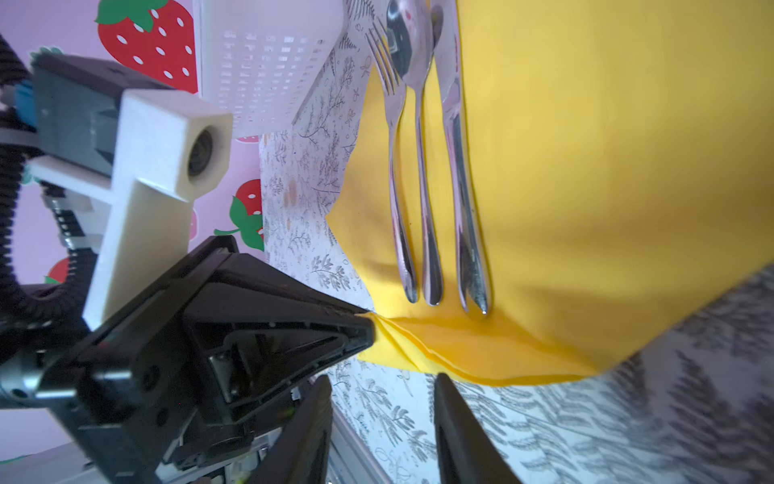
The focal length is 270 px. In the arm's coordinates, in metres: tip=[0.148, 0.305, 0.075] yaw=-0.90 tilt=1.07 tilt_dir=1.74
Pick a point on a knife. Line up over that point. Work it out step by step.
Knife: at (474, 289)
Spot straight below the gripper: (454, 363)
Offset right in the picture ≈ -0.007 m (measured parallel to the ground, though from here the point appears right of the landing spot)
Offset up in the picture ≈ 0.025 m
Picture right, in the arm's axes = (cos(yaw), sin(yaw)) = (cos(-0.90), sin(-0.90)) = (0.622, -0.783)
Picture up, in the arm's axes = (-sin(yaw), cos(yaw)) = (0.783, 0.622)
Move = offset right * picture right + offset up * picture up = -0.007 * (0.622, -0.783) + 0.025 * (0.783, 0.622) = (0.015, 0.021) m
New position = tip + move = (0.148, 0.305) + (0.015, 0.021) = (0.163, 0.326) m
Distance to move = sqrt(0.015^2 + 0.021^2) = 0.026 m
Lined up already (within 0.02 m)? 0.026 >= 0.02, so no
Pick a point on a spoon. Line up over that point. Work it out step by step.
Spoon: at (409, 27)
Spot straight below the gripper: (454, 363)
Offset right in the picture ≈ -0.038 m
Offset up in the picture ≈ 0.153 m
Picture right, in the arm's axes = (cos(yaw), sin(yaw)) = (cos(-0.90), sin(-0.90)) = (0.622, -0.783)
Picture up, in the arm's axes = (-sin(yaw), cos(yaw)) = (0.783, 0.622)
Move = offset right * picture right + offset up * picture up = -0.038 * (0.622, -0.783) + 0.153 * (0.783, 0.622) = (0.096, 0.125) m
New position = tip + move = (0.148, 0.305) + (0.096, 0.125) = (0.244, 0.430) m
Distance to move = sqrt(0.096^2 + 0.125^2) = 0.158 m
Lined up already (within 0.02 m)? 0.158 >= 0.02, so no
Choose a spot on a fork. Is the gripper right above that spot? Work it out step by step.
Fork: at (393, 88)
Spot straight below the gripper: (454, 363)
Offset right in the picture ≈ -0.070 m
Offset up in the picture ≈ 0.139 m
Picture right, in the arm's axes = (cos(yaw), sin(yaw)) = (cos(-0.90), sin(-0.90)) = (0.622, -0.783)
Picture up, in the arm's axes = (-sin(yaw), cos(yaw)) = (0.783, 0.622)
Move = offset right * picture right + offset up * picture up = -0.070 * (0.622, -0.783) + 0.139 * (0.783, 0.622) = (0.065, 0.141) m
New position = tip + move = (0.148, 0.305) + (0.065, 0.141) = (0.213, 0.446) m
Distance to move = sqrt(0.065^2 + 0.141^2) = 0.155 m
Lined up (within 0.02 m)? 0.155 >= 0.02, so no
